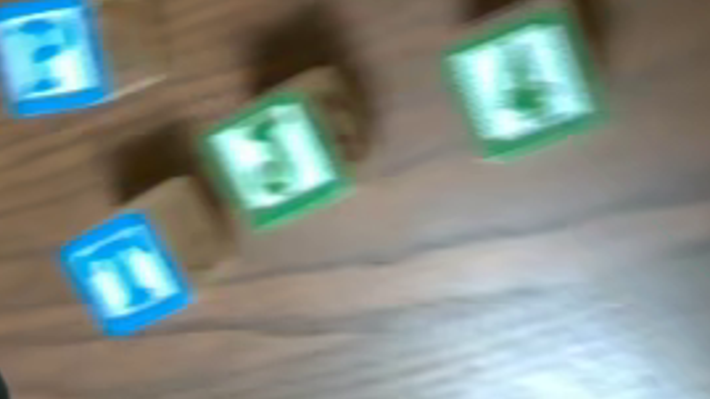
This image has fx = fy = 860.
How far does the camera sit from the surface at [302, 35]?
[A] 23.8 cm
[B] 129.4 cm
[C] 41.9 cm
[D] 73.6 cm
A
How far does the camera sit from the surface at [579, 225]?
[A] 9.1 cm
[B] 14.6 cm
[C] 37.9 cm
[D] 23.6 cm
D
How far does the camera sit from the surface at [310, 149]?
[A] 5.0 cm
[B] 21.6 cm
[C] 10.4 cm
B
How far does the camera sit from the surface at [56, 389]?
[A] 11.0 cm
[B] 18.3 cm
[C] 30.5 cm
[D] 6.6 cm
C
